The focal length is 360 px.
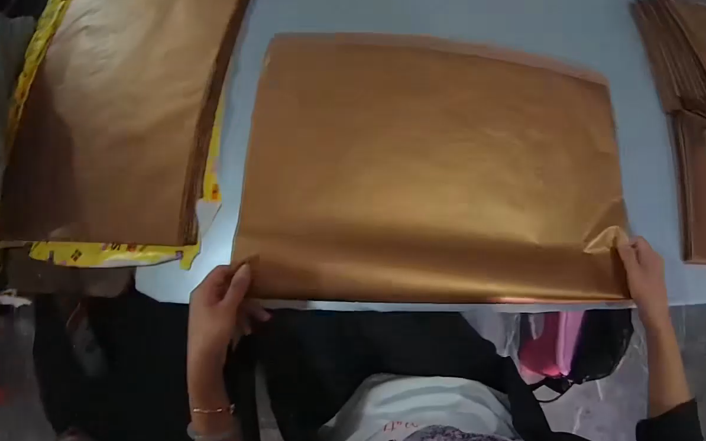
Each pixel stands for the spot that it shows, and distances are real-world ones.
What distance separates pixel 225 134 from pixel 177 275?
185 millimetres

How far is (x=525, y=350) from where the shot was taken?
2.836 ft

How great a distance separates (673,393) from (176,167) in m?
0.697

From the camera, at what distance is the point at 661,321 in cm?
30.9

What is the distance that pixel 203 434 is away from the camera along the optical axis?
1.056ft

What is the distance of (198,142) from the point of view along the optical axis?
43.7 cm

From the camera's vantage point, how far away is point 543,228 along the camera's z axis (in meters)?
0.406

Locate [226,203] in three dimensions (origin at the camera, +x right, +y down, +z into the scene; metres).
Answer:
(-0.154, -0.023, 0.422)

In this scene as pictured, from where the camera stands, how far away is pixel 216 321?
0.355 meters

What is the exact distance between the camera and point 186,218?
1.382 feet

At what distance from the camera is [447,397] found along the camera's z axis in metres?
0.393

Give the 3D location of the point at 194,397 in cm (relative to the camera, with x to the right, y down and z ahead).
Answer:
(-17.5, 18.0, 32.7)

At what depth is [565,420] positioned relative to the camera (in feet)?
2.701

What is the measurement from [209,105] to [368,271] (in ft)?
1.006

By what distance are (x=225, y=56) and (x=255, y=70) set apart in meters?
0.060

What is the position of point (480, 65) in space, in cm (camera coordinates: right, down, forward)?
(16.6, -21.7, 44.3)
